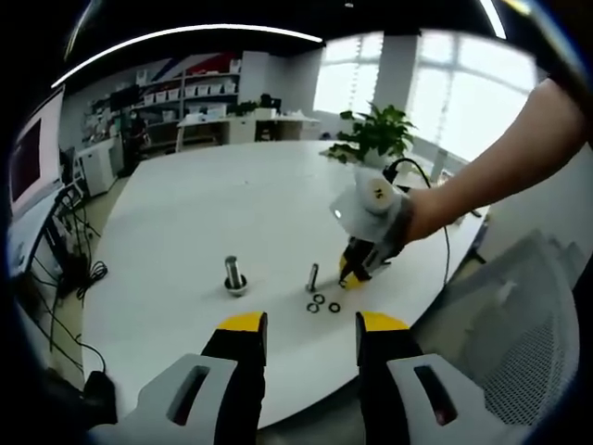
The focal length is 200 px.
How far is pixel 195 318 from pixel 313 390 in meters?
0.19

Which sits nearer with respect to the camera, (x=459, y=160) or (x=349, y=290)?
(x=349, y=290)

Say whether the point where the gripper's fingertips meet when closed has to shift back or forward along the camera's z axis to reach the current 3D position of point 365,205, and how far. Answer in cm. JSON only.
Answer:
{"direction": "forward", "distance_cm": 5.6}

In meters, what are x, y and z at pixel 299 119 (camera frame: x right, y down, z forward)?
(-0.135, -1.728, 2.847)

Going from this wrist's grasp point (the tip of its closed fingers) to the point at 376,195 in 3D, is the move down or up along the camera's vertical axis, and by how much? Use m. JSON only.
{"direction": "up", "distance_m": 0.079}

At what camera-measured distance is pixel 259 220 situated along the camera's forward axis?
18.00 inches

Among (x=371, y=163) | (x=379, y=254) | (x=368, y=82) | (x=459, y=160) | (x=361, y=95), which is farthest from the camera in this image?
(x=361, y=95)

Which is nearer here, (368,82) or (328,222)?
(328,222)

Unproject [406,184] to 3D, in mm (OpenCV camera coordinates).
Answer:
(479, -205, 859)

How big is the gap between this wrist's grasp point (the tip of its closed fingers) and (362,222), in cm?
11.1

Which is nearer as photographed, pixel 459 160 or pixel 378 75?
pixel 459 160

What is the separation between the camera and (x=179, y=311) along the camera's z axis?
0.23m

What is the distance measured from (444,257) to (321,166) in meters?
0.63

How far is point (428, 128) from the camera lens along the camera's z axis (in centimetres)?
201.0

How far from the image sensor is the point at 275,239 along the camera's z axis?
0.41 metres

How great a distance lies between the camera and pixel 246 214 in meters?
0.47

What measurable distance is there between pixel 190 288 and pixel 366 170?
0.31m

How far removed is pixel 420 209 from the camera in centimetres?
21.5

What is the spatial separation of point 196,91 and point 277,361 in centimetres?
537.2

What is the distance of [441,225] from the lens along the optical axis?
21.3cm

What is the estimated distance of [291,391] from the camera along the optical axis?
0.17 meters

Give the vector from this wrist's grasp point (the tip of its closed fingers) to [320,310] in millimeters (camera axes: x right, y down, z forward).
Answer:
(21, 79, 159)

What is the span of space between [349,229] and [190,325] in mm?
259

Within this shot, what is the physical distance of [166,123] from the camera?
336.6 cm

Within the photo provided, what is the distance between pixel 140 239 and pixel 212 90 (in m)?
5.04

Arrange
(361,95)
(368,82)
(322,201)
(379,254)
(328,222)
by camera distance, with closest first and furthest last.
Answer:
(379,254) → (328,222) → (322,201) → (368,82) → (361,95)

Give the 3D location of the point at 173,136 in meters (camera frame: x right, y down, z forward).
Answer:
(-3.331, -2.211, 3.654)
